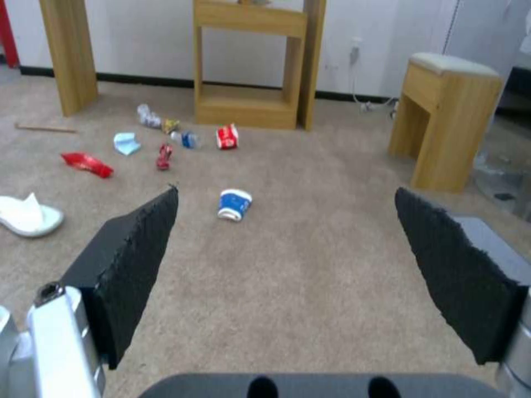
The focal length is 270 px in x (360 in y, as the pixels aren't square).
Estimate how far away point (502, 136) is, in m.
1.885
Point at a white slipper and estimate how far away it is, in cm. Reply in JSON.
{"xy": [30, 219], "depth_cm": 75.9}
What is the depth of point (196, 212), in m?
0.911
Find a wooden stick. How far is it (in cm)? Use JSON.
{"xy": [19, 126], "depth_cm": 123.9}
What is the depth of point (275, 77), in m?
2.071
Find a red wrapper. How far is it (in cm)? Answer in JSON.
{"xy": [80, 161], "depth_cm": 102.7}
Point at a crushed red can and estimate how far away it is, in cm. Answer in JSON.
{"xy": [227, 140], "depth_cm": 128.3}
